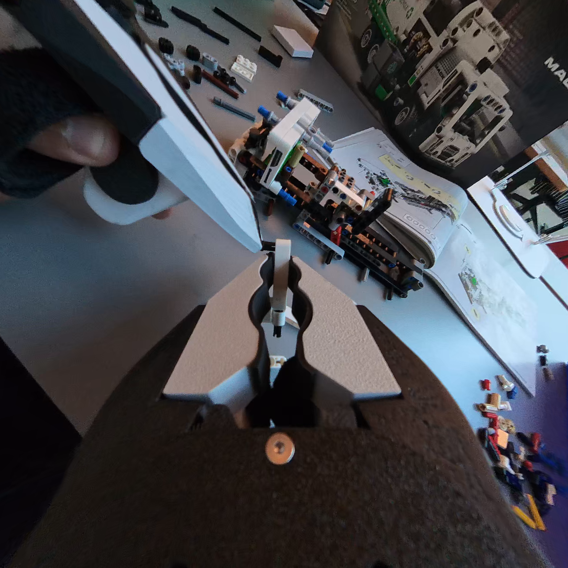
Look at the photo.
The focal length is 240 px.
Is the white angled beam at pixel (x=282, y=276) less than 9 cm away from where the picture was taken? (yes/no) no
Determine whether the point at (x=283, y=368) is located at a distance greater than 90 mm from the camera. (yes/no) yes
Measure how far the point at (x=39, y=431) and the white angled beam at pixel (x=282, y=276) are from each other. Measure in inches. Close to 5.1 in.
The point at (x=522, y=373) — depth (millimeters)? Maybe 278 mm.
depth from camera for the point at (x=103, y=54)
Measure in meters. 0.066 m.
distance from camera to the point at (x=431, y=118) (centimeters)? It's roughly 35.2 cm from the lens.
